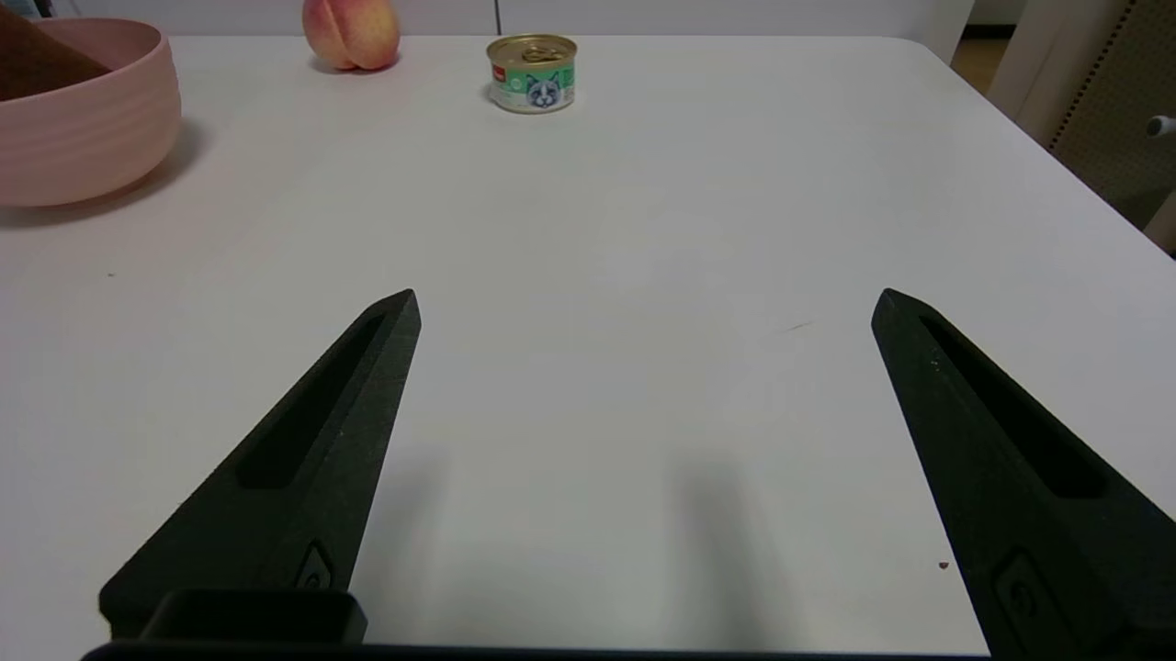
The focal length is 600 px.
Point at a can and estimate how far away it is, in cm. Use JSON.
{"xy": [533, 58], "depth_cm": 44.9}
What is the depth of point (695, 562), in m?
0.192
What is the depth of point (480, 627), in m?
0.178
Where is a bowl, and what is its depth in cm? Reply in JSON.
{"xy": [92, 131], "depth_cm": 30.6}
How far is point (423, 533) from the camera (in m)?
0.200
